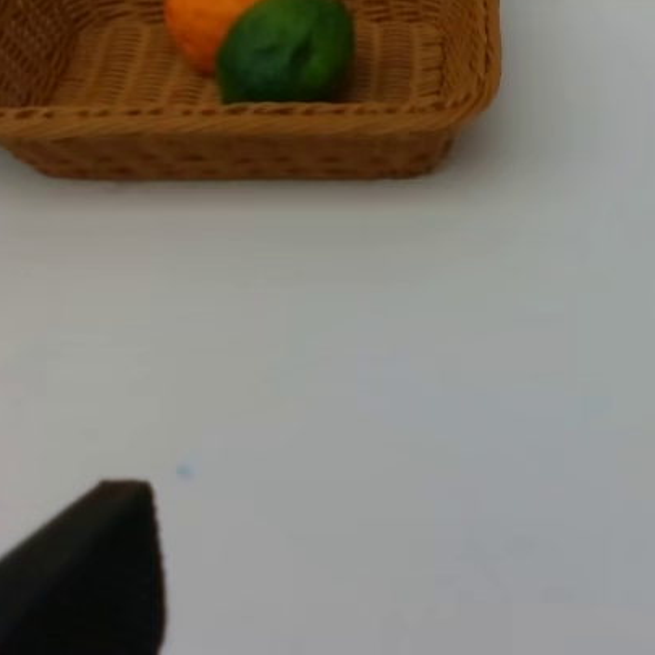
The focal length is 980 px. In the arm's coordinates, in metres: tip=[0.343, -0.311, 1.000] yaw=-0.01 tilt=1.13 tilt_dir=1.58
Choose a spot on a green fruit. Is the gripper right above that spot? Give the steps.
Green fruit: at (287, 52)
Going straight down, the gripper lands: below the image
Error right in the image: about -0.090 m
Error up in the image: about 0.375 m
Image right, in the arm's axes = (cos(yaw), sin(yaw)) = (cos(-0.01), sin(-0.01)) = (1.000, -0.010)
Image up, in the arm's axes = (-sin(yaw), cos(yaw)) = (0.010, 1.000)
Move = error right * image right + error up * image up = -0.090 * (1.000, -0.010) + 0.375 * (0.010, 1.000) = (-0.086, 0.376) m
Target = tip + move = (0.343, -0.311) + (-0.086, 0.376) = (0.257, 0.065) m
Length of the move = sqrt((-0.086)^2 + 0.376^2) = 0.386 m
Lined up (within 0.02 m)? 0.386 >= 0.02, so no
